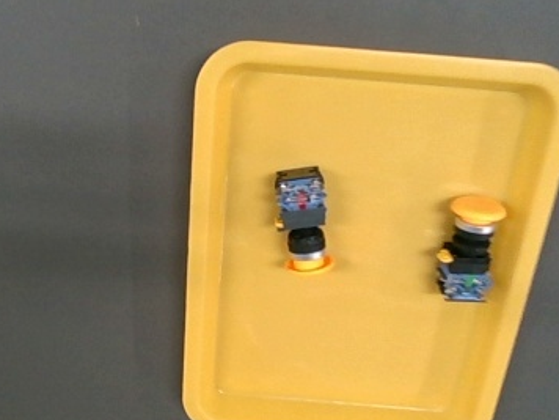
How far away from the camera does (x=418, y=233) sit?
497 mm

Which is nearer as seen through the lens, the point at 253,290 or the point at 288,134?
the point at 288,134

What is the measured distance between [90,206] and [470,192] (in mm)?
301

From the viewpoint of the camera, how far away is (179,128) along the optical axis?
46.5 cm

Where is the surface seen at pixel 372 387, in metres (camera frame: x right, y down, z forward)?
(0.083, 0.159, 0.546)

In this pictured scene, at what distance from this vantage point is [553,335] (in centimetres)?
53.3

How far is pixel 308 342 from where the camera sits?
52.8cm

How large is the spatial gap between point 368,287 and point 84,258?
23.9cm

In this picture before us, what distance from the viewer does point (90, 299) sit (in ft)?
1.675

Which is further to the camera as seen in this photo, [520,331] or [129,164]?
[520,331]

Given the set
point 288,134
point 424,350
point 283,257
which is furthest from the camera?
point 424,350

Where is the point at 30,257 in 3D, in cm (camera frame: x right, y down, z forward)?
(-21.1, 4.0, 49.6)

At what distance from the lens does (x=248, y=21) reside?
44.1 cm

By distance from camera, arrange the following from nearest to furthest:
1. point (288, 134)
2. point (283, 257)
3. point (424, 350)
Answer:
1. point (288, 134)
2. point (283, 257)
3. point (424, 350)

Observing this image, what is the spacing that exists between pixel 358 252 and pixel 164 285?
164 millimetres

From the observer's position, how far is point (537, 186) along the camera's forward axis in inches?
18.06

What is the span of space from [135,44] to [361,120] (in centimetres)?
17.6

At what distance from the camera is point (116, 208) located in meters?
0.484

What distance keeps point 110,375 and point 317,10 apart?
355mm

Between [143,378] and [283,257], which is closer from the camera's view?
[283,257]

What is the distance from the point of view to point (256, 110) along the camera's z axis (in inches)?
18.12

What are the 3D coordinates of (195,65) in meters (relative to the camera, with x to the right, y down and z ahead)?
(-0.063, -0.106, 0.450)
